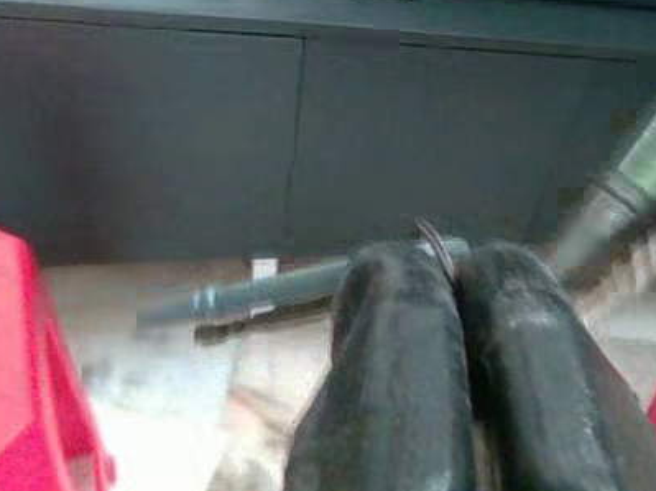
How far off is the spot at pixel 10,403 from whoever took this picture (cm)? approximately 45.9 cm
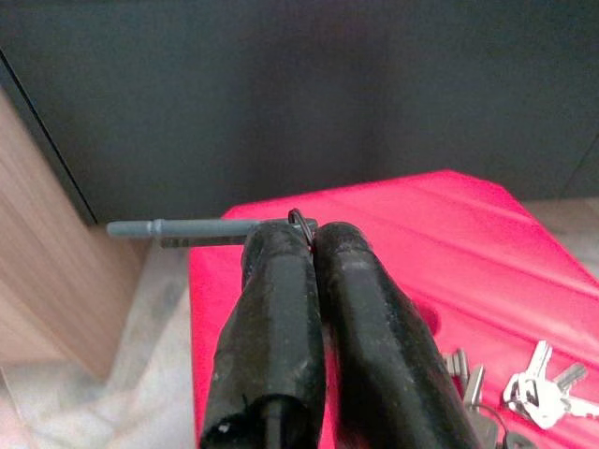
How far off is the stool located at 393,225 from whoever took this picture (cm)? approximately 27.6 cm
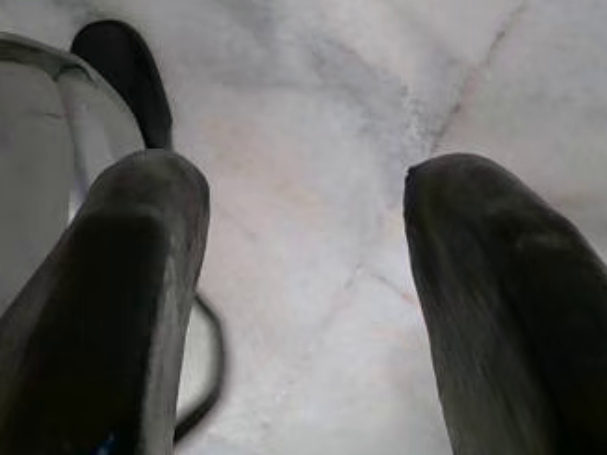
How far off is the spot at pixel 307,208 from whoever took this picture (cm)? approximately 63.4 cm
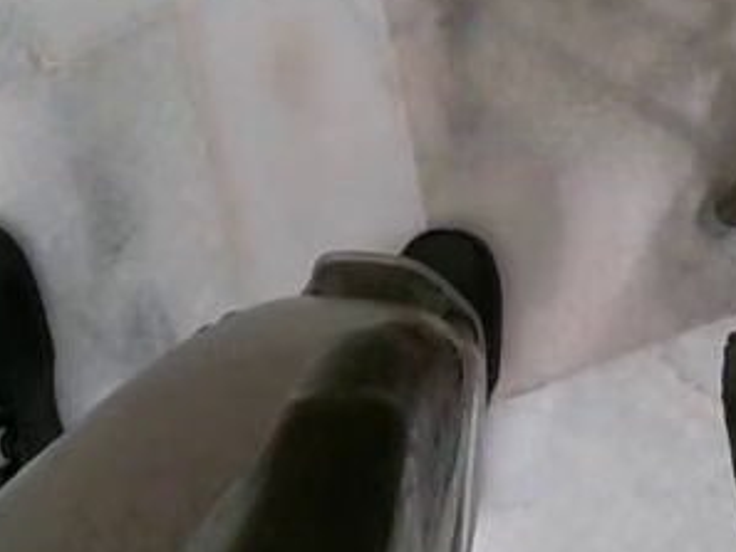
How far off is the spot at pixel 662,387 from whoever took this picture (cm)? approximately 61.8 cm
